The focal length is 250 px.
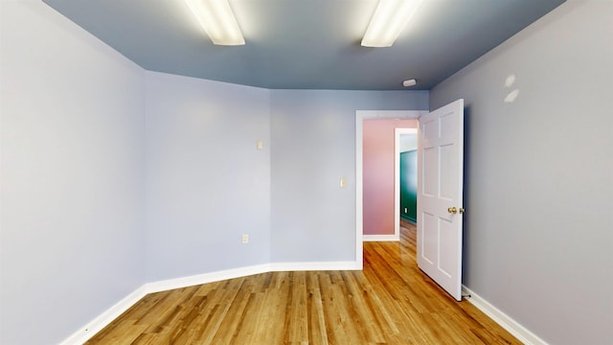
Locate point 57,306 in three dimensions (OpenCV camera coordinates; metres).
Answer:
(-1.67, 0.90, 1.67)

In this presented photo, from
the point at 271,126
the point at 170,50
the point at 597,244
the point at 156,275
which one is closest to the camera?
the point at 597,244

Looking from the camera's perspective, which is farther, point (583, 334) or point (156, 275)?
point (156, 275)

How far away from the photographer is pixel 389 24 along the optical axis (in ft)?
5.54

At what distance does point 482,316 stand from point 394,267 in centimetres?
118

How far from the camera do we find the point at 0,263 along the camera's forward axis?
1.35 metres

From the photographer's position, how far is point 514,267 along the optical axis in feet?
6.41

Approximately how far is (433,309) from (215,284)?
2.25 meters

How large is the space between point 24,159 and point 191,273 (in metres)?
1.81

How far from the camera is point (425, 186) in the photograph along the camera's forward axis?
9.83 ft

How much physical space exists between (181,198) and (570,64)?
3.37 m

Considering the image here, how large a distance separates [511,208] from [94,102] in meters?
3.43

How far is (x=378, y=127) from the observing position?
4664 millimetres

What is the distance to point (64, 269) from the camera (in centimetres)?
172

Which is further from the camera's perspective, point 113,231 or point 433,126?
point 433,126

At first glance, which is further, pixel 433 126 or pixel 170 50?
pixel 433 126

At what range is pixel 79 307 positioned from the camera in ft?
6.02

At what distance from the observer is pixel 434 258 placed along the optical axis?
111 inches

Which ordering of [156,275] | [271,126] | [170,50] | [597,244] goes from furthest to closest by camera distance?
[271,126]
[156,275]
[170,50]
[597,244]

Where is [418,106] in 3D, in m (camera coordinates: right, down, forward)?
(1.47, -0.86, 3.27)

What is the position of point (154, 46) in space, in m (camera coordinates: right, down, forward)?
(-1.27, -1.06, 2.09)

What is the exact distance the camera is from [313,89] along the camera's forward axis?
126 inches

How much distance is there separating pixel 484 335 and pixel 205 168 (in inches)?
117
